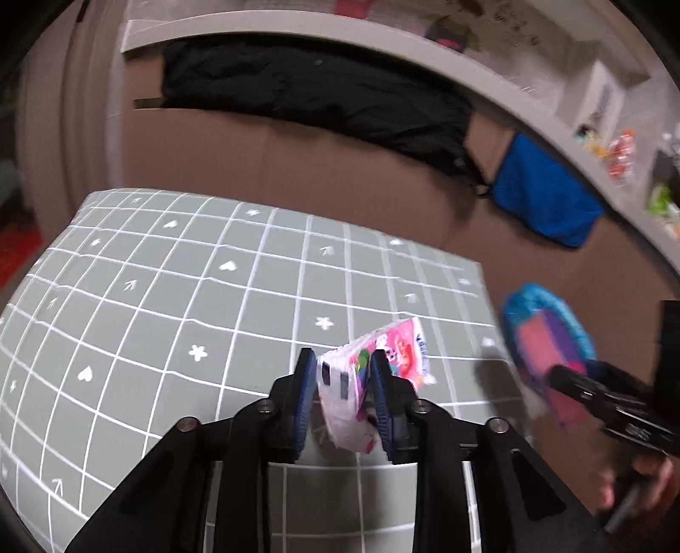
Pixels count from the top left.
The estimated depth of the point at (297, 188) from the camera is 52.7 centimetres.
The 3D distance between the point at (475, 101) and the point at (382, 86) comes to 17.9 centimetres.
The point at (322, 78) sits 36.0 centimetres from the camera.
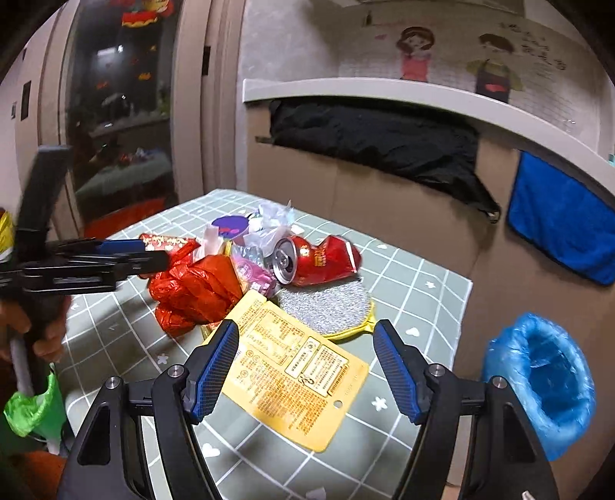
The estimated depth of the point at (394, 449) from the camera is 14.0 centimetres.
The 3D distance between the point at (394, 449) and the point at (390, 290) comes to 20.2 centimetres.
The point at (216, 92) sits 71.3 centimetres from the camera.
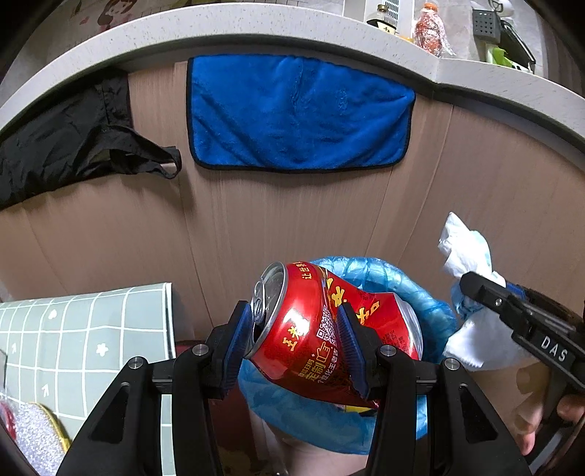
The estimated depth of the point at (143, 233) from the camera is 33.5 centimetres.
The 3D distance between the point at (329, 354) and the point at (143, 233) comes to 37.8 centimetres.
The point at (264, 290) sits 12.6 centimetres from the camera.
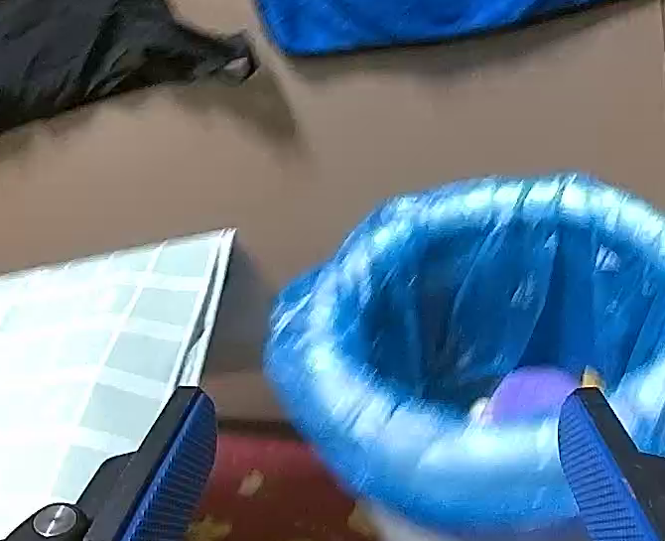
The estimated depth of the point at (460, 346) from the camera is 45.4 centimetres.
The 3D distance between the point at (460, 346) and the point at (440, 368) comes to 2.3 centimetres.
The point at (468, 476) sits 24.5 centimetres from the camera.
